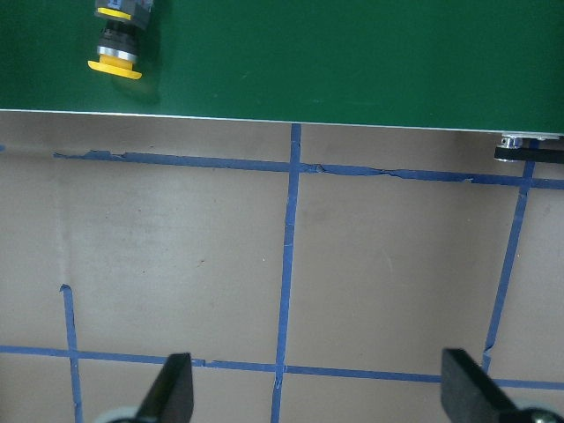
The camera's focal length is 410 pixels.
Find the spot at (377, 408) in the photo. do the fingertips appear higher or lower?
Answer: higher
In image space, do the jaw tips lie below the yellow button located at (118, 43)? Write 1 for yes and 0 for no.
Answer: 1
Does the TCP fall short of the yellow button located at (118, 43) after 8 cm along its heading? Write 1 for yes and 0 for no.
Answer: 1
